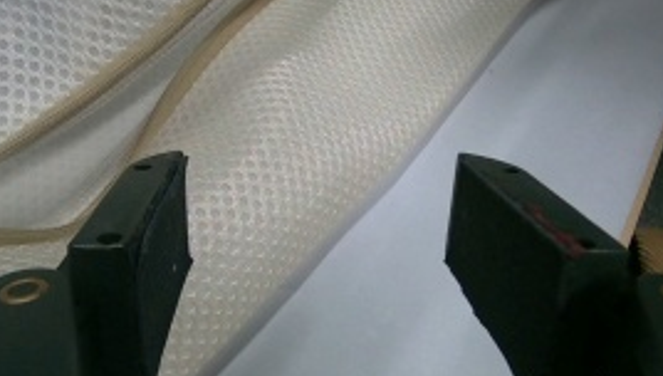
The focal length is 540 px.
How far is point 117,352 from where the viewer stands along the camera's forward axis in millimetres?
71

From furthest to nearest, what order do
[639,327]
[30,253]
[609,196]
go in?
[609,196]
[30,253]
[639,327]

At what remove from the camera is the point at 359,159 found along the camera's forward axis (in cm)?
18.0

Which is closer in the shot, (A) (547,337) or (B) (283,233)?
(A) (547,337)

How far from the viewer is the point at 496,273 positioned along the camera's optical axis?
0.09 m

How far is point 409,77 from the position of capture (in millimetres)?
204

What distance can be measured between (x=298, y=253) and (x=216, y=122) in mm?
49

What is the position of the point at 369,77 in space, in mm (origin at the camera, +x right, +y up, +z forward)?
(13, 40, 199)

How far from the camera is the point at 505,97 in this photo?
0.729 ft

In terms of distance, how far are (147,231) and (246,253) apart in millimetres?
82

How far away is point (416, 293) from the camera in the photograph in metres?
0.17

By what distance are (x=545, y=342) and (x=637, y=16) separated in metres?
0.25

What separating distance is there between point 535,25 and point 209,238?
18.0 cm

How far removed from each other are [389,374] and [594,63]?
0.17m

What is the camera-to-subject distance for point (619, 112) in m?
0.24

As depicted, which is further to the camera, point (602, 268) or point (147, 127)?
point (147, 127)

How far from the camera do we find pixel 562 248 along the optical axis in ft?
0.24

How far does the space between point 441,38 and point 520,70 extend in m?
0.04

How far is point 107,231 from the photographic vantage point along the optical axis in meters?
0.07

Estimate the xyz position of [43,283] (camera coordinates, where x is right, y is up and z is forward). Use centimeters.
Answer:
(-3.7, -1.2, 6.5)

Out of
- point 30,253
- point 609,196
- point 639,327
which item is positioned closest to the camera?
point 639,327

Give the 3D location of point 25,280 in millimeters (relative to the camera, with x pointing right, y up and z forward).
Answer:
(-40, -12, 66)
